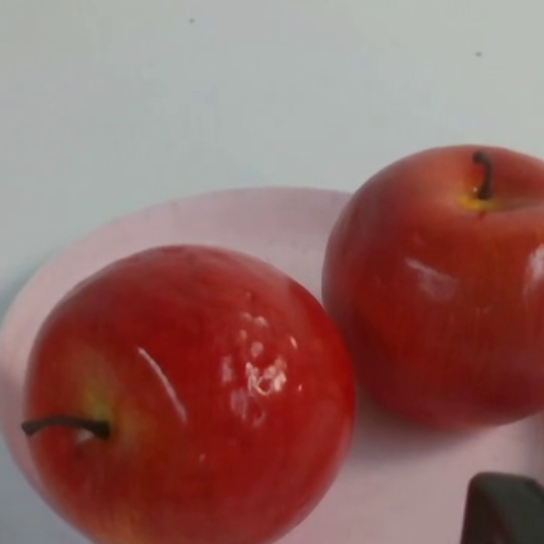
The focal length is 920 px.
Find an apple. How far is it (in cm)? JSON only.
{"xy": [473, 273], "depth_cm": 23.3}
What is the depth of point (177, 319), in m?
0.20
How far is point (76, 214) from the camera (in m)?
0.37
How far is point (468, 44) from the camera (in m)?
0.47
